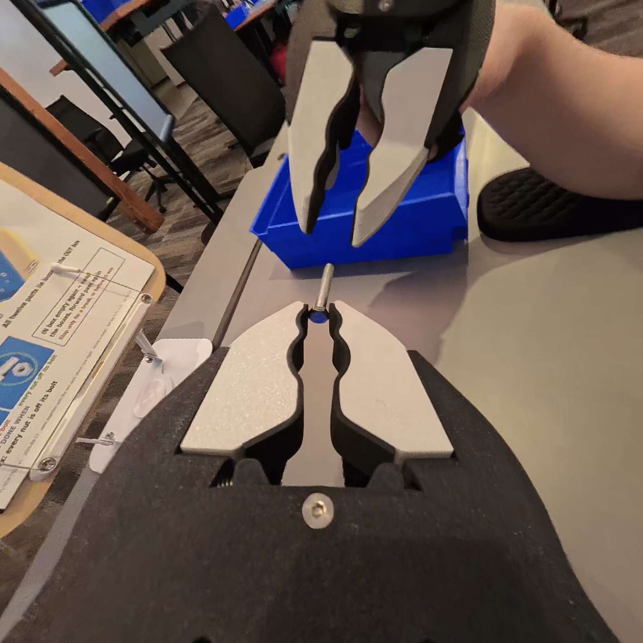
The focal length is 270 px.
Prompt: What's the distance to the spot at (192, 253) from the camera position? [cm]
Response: ~222.0 cm.

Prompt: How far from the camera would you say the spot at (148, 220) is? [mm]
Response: ~2681 mm.

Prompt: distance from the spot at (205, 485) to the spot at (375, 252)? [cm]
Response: ~38.0 cm.

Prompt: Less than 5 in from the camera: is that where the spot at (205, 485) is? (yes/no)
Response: Yes.

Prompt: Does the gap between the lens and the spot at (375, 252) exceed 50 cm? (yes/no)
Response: No.

